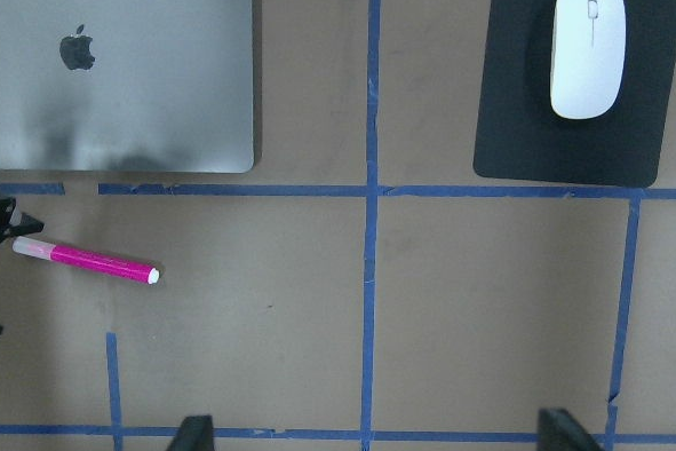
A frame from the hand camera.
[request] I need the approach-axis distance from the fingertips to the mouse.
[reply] around 29.8 cm
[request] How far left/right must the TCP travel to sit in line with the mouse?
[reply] right: 19.7 cm
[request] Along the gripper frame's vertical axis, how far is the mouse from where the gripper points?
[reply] up: 19.0 cm
